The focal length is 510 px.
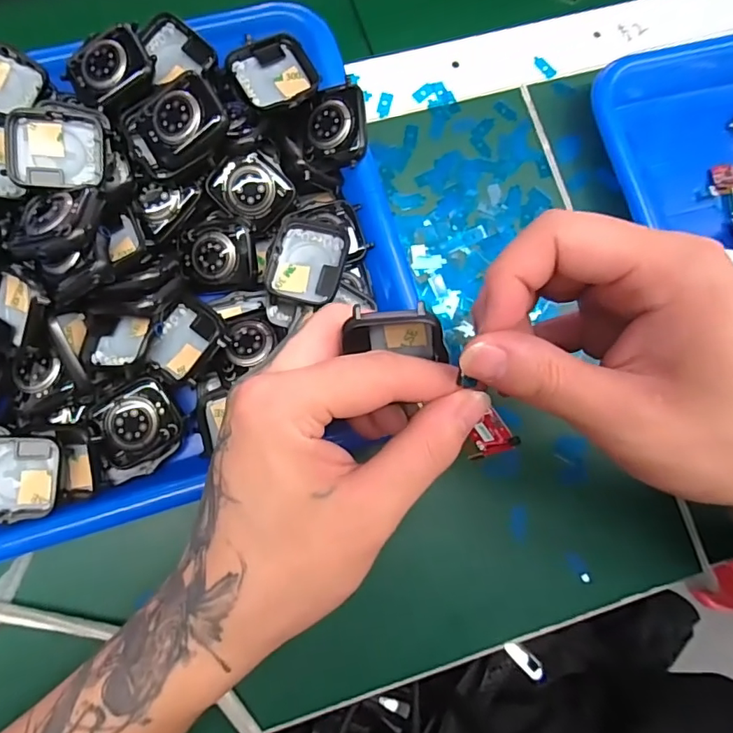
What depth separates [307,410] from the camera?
16.1cm

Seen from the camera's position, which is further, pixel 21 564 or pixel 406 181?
pixel 406 181

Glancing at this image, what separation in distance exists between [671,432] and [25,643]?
30.7 centimetres

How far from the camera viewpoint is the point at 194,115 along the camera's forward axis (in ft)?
0.743

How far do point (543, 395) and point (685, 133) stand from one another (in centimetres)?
25.8

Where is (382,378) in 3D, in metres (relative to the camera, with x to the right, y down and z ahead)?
(0.005, 0.003, 0.171)

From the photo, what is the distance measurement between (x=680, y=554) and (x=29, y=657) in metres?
0.352

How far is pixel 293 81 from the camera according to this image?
0.857 feet

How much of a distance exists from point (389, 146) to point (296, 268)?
4.20 inches

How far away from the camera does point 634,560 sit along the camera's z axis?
0.987 ft

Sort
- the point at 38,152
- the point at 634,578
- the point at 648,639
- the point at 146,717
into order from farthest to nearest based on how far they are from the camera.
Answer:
the point at 648,639 → the point at 634,578 → the point at 38,152 → the point at 146,717

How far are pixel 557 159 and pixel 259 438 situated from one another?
27.0 cm

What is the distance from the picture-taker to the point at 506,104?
31.6 centimetres

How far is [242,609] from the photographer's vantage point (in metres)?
0.161

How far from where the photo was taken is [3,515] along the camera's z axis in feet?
0.738

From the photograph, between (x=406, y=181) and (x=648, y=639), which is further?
(x=648, y=639)

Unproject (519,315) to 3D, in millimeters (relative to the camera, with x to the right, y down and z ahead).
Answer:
(51, -18, 178)

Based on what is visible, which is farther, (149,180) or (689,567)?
(689,567)

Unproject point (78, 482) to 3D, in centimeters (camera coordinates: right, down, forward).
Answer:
(-14.4, 5.7, 24.4)

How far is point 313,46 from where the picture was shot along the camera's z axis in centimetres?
27.0

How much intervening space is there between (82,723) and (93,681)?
12 mm

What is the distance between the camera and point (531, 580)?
0.968 ft

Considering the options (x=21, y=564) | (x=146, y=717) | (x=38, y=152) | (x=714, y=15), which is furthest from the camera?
(x=714, y=15)
